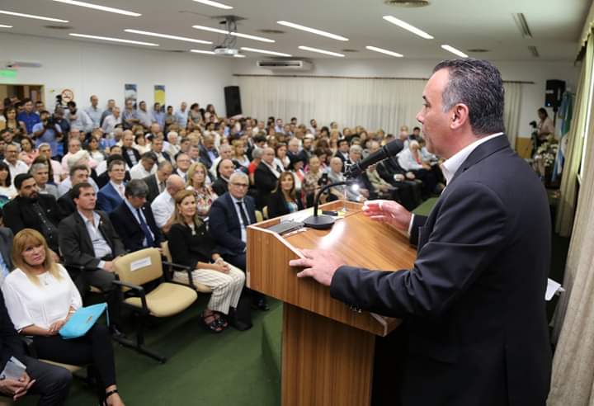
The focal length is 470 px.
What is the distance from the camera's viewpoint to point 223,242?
444 cm

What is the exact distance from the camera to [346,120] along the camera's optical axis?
16891mm

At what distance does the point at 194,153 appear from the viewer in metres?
7.55

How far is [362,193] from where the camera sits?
230 inches

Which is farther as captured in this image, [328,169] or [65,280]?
[328,169]

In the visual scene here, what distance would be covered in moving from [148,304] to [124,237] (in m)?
1.07

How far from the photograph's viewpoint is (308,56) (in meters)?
15.6

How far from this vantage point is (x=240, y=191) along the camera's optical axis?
4535mm

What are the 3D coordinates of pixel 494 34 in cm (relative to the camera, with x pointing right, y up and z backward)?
(351, 300, -838)

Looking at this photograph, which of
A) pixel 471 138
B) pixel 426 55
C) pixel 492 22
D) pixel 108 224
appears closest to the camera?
pixel 471 138

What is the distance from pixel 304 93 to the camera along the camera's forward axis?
17609 mm

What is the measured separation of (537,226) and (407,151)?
9.22m

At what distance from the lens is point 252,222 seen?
4.73 metres

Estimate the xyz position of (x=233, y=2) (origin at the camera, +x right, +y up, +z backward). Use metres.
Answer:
(-0.85, 2.68, -6.29)

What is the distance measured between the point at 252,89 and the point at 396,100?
5884 millimetres

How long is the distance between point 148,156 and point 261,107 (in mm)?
12312

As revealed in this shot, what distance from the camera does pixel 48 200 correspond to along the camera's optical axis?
480cm

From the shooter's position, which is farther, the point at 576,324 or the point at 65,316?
the point at 65,316

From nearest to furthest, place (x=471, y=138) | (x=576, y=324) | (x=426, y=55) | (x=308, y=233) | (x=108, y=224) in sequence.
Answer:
(x=471, y=138), (x=308, y=233), (x=576, y=324), (x=108, y=224), (x=426, y=55)

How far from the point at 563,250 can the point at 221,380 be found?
13.9 ft

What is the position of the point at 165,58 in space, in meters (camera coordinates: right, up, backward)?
(-4.33, 4.77, -15.52)

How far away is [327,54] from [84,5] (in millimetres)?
8440

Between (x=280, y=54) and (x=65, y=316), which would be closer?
(x=65, y=316)
